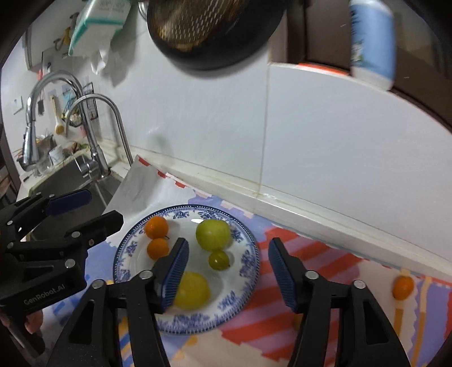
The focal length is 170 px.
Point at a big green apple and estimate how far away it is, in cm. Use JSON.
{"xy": [212, 234], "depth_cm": 22.8}
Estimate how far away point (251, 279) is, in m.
0.205
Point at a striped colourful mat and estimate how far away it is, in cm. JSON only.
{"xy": [269, 308], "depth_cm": 18.1}
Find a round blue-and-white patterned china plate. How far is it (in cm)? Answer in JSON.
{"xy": [249, 271], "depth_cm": 21.5}
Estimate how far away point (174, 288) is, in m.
0.079
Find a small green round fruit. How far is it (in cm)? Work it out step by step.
Position in the image: (217, 260)
Edges: (208, 263), (229, 259)
Span in the image = √((229 − 208)² + (263 − 259)²) = 21 px
True span ≈ 2.7 cm
Distance from the camera = focal length × true span ÷ span in the image = 170 × 2.7 ÷ 21 = 21.9 cm
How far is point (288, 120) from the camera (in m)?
0.196
